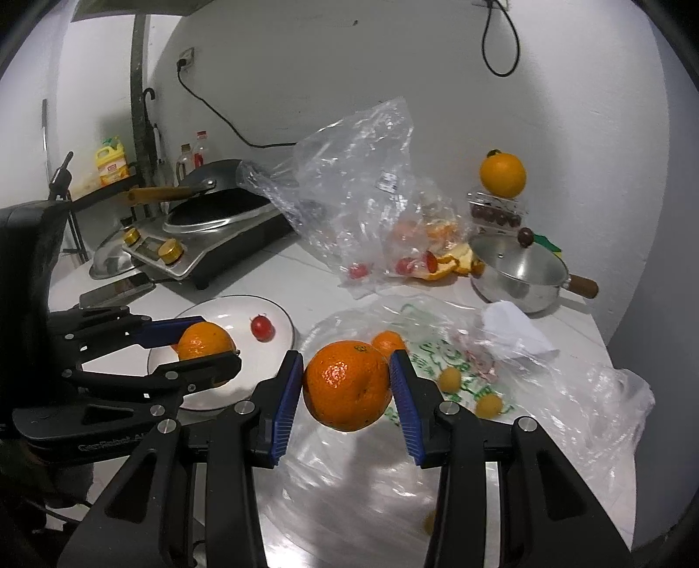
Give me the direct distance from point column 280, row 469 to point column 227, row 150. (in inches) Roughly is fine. It's about 35 in.
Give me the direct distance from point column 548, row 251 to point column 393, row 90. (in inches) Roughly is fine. It's about 19 in.
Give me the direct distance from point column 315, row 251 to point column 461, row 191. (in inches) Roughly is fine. It's about 15 in.
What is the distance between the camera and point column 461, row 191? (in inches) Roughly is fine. That's 22 in.
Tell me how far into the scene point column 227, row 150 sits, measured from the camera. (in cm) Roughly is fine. It's roughly 75 cm from the lens.
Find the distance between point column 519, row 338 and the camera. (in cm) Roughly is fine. The depth is 21 cm.
